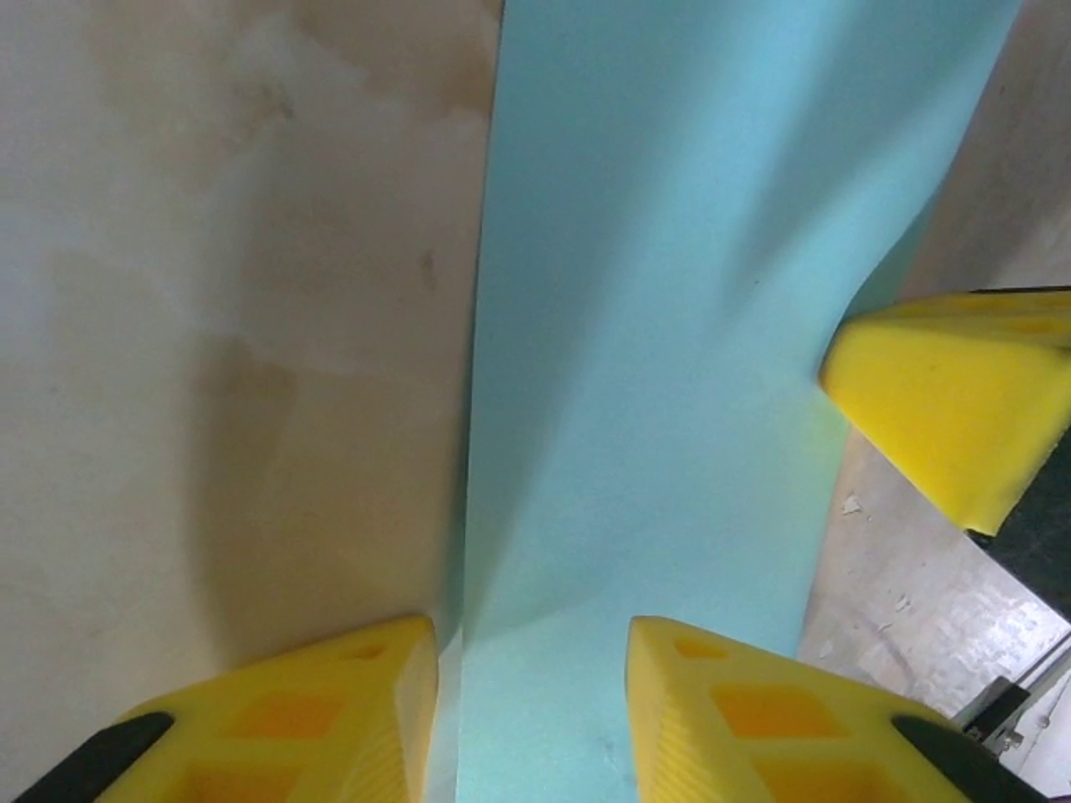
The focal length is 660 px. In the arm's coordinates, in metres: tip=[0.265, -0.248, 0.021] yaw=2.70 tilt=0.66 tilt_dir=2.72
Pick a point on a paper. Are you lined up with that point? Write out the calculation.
Paper: pixel (708, 168)
Spot straight below the gripper: (496, 614)
Error right in the picture ≈ 0.035 m
Error up in the picture ≈ 0.062 m
Picture right, in the arm's axes = (cos(yaw), sin(yaw)) = (cos(2.70), sin(2.70)) = (-0.904, 0.427)
Picture up, in the arm's axes = (-sin(yaw), cos(yaw)) = (-0.427, -0.904)
Move = error right × picture right + error up × picture up = 0.035 × (-0.904, 0.427) + 0.062 × (-0.427, -0.904) = (-0.058, -0.041) m
New position = tip + move = (0.265, -0.248) + (-0.058, -0.041) = (0.207, -0.289) m
Length of the move = √((-0.058)² + (-0.041)²) = 0.071 m
Lined up (within 0.02 m)? 0.071 ≥ 0.02, so no
